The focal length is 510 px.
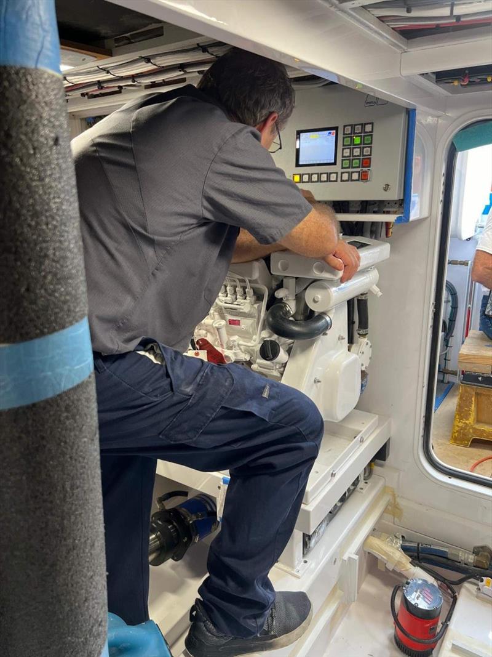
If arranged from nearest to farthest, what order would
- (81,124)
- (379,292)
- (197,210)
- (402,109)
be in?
(197,210) → (402,109) → (379,292) → (81,124)

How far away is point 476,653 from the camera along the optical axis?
2.41 m

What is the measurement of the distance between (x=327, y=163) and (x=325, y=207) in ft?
2.69

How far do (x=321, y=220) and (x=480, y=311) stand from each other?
4014 millimetres

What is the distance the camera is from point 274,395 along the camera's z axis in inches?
64.9

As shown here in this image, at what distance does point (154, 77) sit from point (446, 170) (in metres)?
1.63

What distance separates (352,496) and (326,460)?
0.56 meters

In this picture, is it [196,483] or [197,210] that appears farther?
[196,483]

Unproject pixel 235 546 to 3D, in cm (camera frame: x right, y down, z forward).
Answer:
(-4, 74, 175)

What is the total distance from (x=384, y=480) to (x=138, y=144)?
8.75 ft

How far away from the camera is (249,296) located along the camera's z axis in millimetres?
2463

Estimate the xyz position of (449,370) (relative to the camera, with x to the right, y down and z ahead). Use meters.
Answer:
(2.11, 0.44, 5.35)

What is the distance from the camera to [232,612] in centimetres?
177

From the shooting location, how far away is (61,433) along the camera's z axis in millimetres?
448

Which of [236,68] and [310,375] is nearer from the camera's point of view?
[236,68]

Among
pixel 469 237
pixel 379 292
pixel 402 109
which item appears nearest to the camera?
pixel 402 109

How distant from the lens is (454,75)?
7.61 feet

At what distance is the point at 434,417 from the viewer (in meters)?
4.70

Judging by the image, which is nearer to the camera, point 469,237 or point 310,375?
point 310,375

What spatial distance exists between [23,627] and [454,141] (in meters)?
2.95

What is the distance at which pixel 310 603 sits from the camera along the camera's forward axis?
2184mm

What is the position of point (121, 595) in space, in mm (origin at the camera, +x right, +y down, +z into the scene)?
(-458, 982, 1892)

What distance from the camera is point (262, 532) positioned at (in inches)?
68.6
